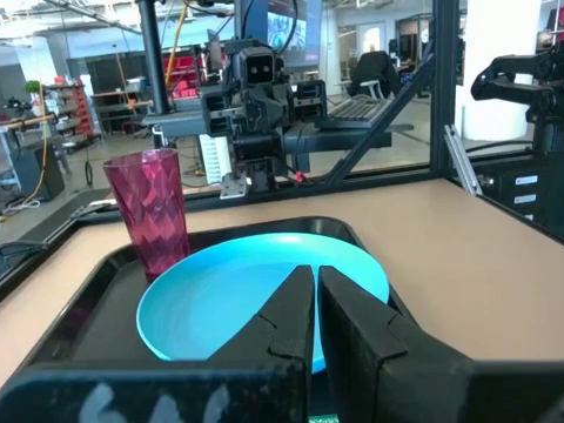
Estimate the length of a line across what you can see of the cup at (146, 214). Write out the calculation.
Physical span ~ 7.7 cm
Edge pixels: (125, 223), (184, 200)
Span in the image = sqrt((184 - 125)**2 + (223 - 200)**2) = 63 px
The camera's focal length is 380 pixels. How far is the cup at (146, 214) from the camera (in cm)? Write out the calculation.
Distance = focal length * physical span / span in the image = 380 * 7.7 / 63 = 46.4 cm
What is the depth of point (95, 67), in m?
4.741
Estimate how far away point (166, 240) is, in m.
0.493
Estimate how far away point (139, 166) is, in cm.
45.4
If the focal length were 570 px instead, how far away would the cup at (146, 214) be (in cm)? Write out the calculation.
Distance = focal length * physical span / span in the image = 570 * 7.7 / 63 = 69.7 cm
